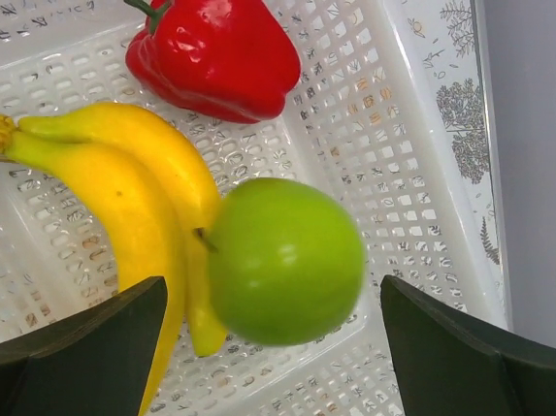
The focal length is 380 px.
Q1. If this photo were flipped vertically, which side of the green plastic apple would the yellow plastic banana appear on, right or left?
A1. Left

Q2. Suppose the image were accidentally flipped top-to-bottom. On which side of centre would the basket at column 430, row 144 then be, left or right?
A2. Right

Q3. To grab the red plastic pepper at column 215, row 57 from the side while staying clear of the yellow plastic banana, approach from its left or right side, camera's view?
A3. Right

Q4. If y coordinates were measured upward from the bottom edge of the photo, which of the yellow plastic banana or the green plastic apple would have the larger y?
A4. The yellow plastic banana

